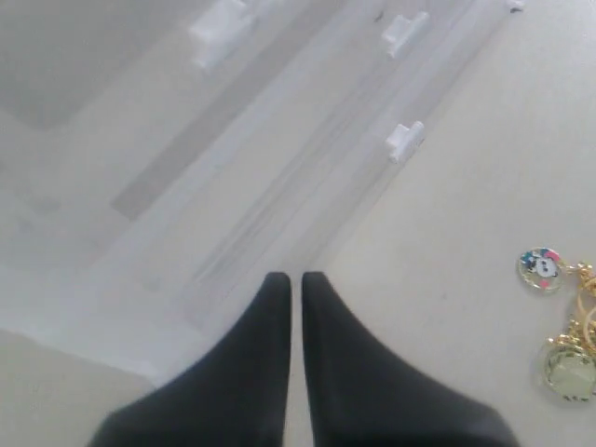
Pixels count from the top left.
Question: How far does the camera sit from the spot at pixel x=386, y=394 in cm? Number only.
Answer: 5.8

Question: How far does the camera sit from the spot at pixel x=325, y=313 in cm? Number only.
Answer: 9.1

Question: How far does the camera sit from the spot at pixel x=175, y=393 in cm? Number only.
Answer: 6.4

Question: How far does the camera sit from the spot at pixel x=197, y=376 in cm? Number only.
Answer: 6.7

Question: How far does the camera sit from the spot at pixel x=168, y=413 in cm? Number only.
Answer: 5.7

Question: How far does the camera sit from the spot at pixel x=354, y=361 in cm? Number only.
Answer: 6.9

